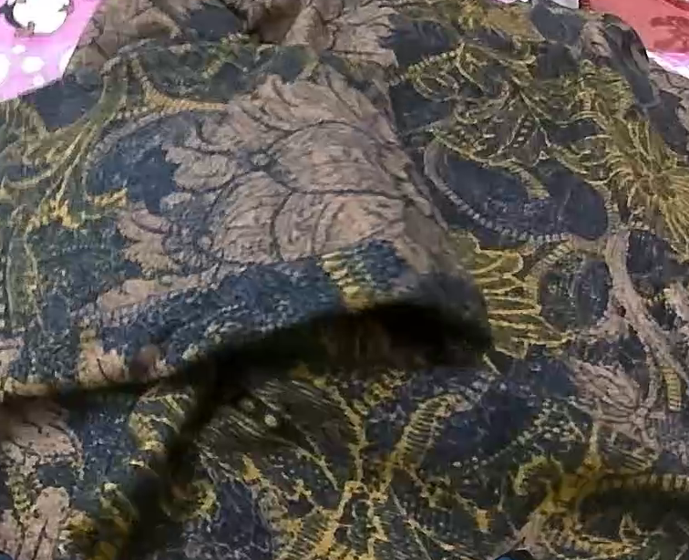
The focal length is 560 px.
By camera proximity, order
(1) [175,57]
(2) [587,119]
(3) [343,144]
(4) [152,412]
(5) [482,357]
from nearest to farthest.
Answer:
(4) [152,412] → (5) [482,357] → (3) [343,144] → (1) [175,57] → (2) [587,119]

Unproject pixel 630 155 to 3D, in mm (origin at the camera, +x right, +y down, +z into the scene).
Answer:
(132, -62, 231)

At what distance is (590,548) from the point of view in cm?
10.6

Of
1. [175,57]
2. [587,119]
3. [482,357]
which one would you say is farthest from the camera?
[587,119]

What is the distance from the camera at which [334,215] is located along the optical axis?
126 mm

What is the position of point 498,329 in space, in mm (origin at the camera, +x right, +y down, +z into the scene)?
(44, 13, 155)

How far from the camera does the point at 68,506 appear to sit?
0.093 metres

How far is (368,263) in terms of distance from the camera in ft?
0.372

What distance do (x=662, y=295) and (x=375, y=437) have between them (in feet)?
0.433

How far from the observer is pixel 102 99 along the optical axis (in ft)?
0.564

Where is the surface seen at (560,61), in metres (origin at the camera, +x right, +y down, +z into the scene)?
(0.113, -0.115, 0.260)

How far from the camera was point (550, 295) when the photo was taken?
169 mm

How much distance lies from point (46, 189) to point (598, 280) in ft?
0.581

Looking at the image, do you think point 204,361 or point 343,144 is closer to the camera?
point 204,361

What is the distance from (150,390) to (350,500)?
0.155ft

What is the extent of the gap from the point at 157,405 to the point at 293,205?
2.16 inches

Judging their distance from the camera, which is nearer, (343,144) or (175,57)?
(343,144)

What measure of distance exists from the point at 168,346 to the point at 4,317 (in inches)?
1.82

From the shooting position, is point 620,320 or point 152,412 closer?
point 152,412

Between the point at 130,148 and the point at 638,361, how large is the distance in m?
0.164

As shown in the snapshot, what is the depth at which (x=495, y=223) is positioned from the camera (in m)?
0.192

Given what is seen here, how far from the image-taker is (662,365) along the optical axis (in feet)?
0.515

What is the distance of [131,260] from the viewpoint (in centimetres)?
12.6
